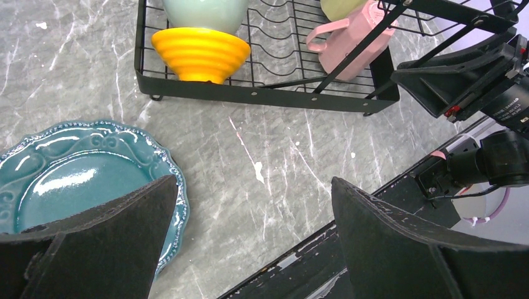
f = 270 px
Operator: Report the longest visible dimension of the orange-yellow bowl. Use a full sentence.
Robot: The estimate for the length of the orange-yellow bowl is 10.9 centimeters.
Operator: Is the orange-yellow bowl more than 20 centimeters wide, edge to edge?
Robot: Nope.
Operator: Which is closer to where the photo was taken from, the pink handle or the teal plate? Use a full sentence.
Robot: Weighing the pink handle against the teal plate for camera distance, the nearer is the teal plate.
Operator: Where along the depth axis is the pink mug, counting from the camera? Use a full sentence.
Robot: The z-distance from the camera to the pink mug is 40.0 centimeters.
